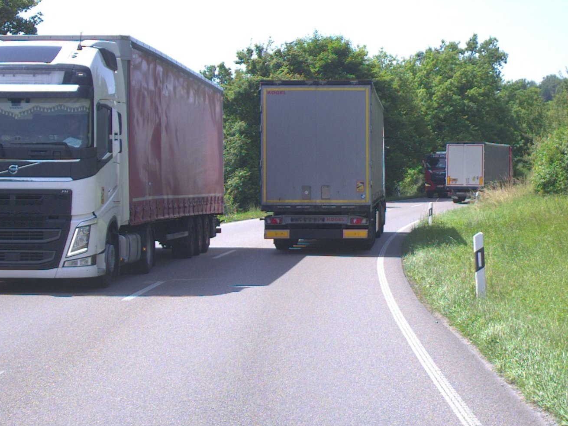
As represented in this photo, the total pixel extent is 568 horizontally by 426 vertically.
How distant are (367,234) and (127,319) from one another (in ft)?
52.9

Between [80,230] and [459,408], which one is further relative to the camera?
[80,230]

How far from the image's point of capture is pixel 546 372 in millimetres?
11165

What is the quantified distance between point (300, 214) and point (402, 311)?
1448 cm

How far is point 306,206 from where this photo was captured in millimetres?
33052

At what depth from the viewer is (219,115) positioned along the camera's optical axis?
112 feet

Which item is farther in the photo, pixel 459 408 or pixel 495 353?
pixel 495 353

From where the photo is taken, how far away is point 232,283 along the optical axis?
23987 millimetres

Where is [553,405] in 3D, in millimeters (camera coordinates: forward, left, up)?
(10287, -1871, -1327)

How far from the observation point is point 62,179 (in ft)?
74.4

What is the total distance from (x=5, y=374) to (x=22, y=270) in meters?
10.6

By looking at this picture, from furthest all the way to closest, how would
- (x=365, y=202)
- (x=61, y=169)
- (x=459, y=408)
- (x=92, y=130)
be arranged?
(x=365, y=202) > (x=92, y=130) > (x=61, y=169) > (x=459, y=408)

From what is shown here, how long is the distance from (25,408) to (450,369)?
4.04 m

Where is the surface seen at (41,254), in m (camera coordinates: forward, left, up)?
(22.71, 3.71, -0.63)

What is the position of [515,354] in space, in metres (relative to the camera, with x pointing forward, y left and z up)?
(12.92, -2.02, -1.23)

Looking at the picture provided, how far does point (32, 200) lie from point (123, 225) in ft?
4.73

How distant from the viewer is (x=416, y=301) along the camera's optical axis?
67.1ft

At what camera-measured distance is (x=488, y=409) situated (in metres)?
10.5

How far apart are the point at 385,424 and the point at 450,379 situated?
246 cm

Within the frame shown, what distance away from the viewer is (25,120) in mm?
23922

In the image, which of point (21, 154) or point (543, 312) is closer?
point (543, 312)

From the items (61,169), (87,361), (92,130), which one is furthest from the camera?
(92,130)

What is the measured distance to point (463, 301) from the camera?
18187 millimetres
